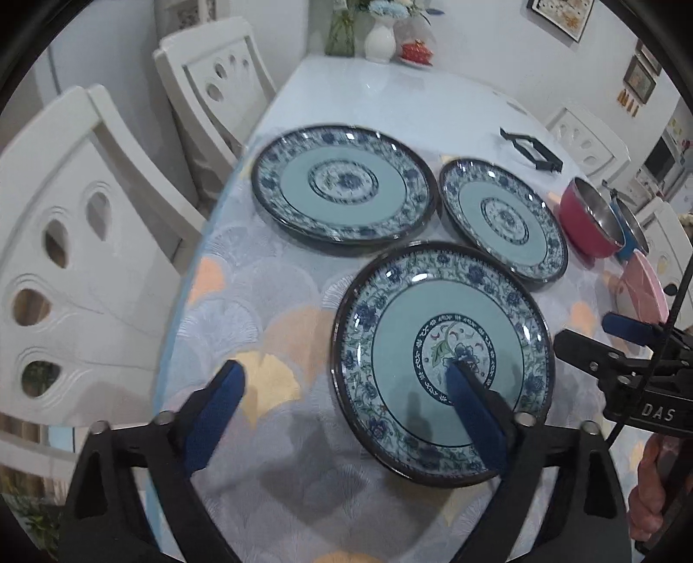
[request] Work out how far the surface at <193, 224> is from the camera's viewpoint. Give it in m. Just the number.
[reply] 0.312
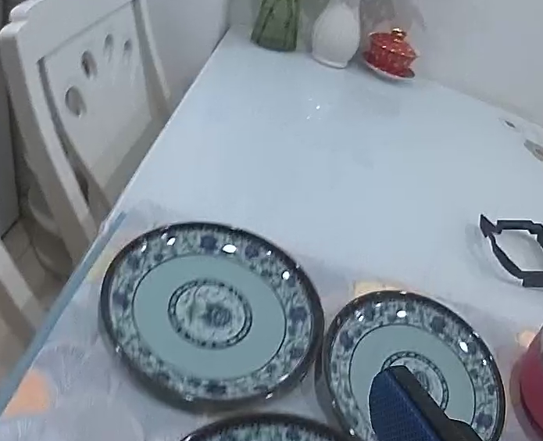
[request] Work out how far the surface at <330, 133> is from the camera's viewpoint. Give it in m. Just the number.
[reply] 0.675
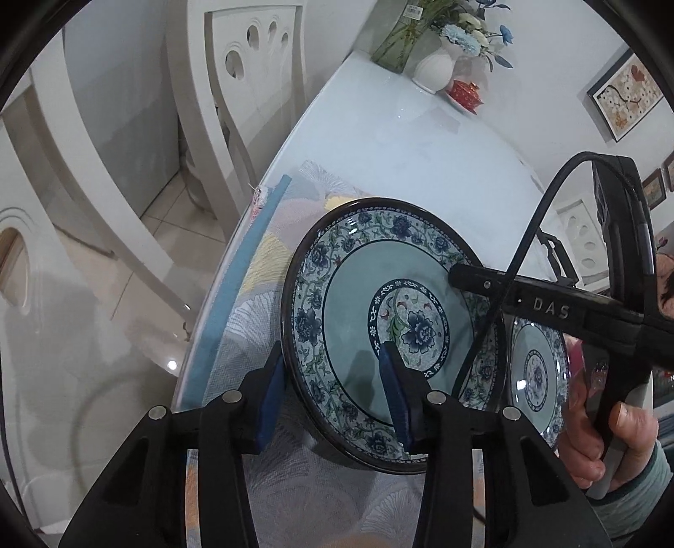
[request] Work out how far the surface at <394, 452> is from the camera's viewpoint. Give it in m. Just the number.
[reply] 0.110
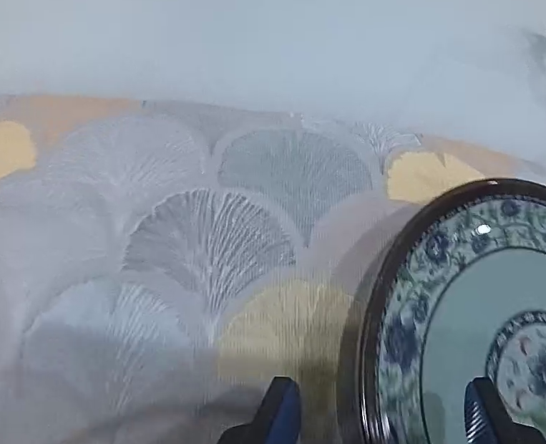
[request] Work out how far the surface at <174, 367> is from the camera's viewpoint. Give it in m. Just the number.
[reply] 0.123
